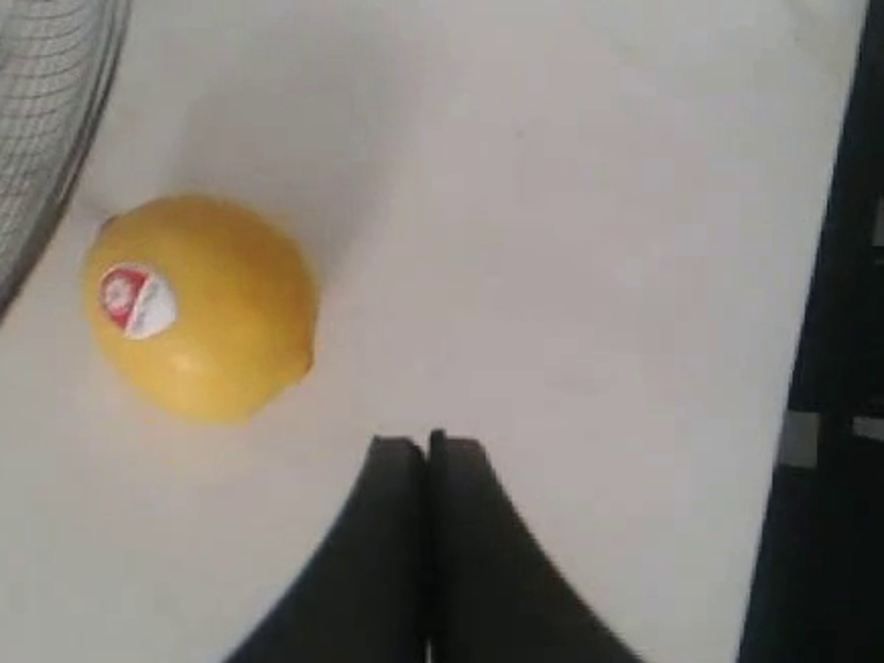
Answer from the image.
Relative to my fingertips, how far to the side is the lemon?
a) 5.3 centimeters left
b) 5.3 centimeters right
a
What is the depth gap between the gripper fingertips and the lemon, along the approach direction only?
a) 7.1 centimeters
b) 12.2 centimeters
b
